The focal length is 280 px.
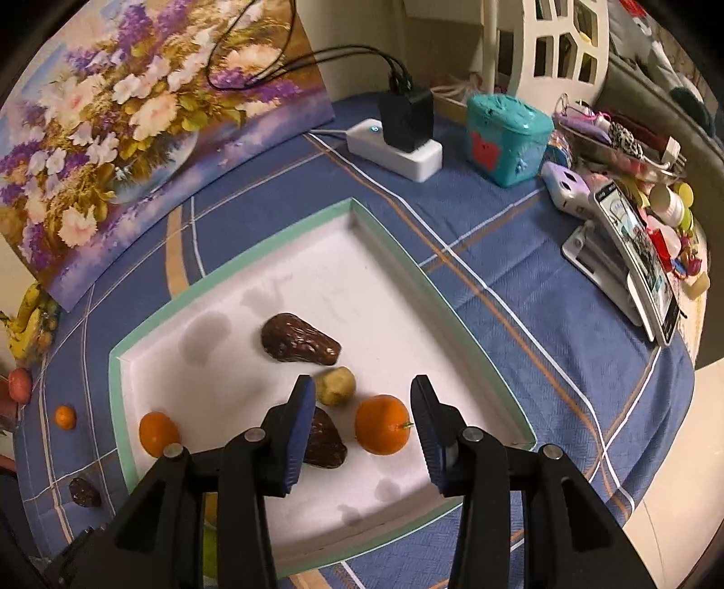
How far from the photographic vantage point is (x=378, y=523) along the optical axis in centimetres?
13.9

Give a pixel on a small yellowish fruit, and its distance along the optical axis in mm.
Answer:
(335, 385), 163 mm

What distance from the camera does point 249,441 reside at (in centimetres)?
7.1

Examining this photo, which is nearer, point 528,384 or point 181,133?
point 528,384

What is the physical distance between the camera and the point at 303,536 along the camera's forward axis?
138 millimetres

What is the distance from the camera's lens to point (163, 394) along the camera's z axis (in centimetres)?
19.7

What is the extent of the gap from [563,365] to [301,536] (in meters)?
0.22

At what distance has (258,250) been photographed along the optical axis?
218 mm

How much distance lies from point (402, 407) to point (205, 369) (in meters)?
0.16

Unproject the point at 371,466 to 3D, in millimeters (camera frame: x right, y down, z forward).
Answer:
(7, 99, 156)

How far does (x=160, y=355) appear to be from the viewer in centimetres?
21.5

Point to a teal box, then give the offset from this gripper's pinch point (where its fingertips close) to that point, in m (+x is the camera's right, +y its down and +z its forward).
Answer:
[509,138], offset (0.139, -0.199, 0.067)

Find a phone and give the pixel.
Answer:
[634,254]

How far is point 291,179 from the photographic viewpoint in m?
0.30

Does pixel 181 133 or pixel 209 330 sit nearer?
pixel 209 330

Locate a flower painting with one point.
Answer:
[136, 118]

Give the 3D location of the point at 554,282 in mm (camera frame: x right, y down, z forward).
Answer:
(166, -24, 193)

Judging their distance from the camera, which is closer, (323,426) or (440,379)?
(323,426)

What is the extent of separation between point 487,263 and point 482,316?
5.0cm

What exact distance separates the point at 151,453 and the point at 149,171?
35.5 centimetres

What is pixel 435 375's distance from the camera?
17.7 cm

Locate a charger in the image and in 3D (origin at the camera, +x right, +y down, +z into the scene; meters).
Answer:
(398,145), at (0.040, -0.172, 0.250)
